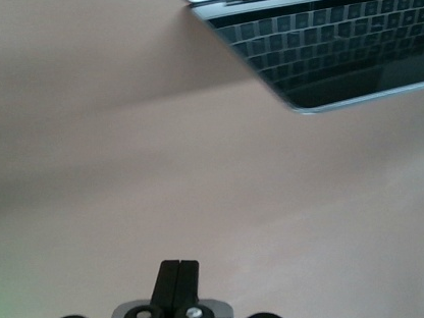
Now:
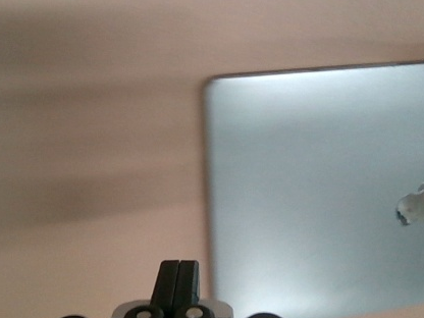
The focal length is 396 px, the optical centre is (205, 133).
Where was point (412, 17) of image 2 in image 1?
out of view
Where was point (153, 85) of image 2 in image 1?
out of view
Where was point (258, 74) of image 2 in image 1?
out of view
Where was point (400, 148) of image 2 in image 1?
out of view
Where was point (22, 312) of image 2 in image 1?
out of view
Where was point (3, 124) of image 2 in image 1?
out of view
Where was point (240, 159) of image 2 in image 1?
out of view
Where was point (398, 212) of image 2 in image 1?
out of view
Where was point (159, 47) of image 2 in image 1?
out of view
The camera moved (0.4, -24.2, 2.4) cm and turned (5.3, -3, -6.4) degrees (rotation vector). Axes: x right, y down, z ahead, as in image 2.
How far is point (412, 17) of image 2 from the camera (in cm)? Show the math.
Match in image 1: out of view, so can't triangulate
Estimated depth ≈ 24.8 cm
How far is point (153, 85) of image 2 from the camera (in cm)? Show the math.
Match in image 1: out of view, so can't triangulate
Estimated depth ≈ 23.2 cm
